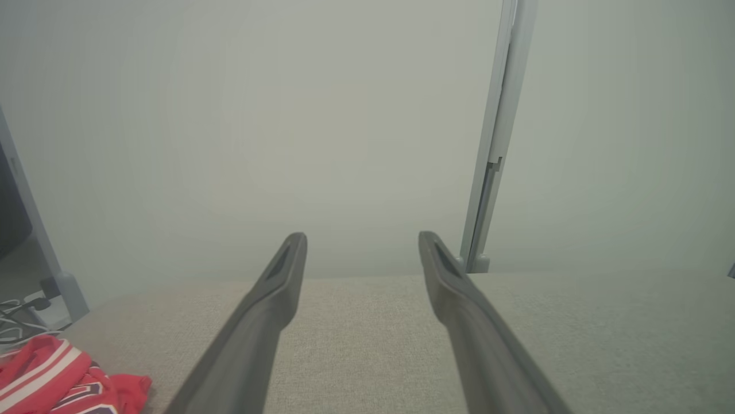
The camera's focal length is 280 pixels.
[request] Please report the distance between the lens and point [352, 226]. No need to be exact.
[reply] Somewhere near 27 in.
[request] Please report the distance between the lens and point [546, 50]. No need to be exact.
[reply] Somewhere near 23 in.
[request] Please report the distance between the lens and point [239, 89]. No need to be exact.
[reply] Somewhere near 21 in.
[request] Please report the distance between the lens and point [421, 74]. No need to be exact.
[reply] Somewhere near 23 in.
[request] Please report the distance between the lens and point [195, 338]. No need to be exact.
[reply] Somewhere near 12 in.
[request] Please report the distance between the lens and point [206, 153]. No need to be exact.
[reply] Somewhere near 23 in.
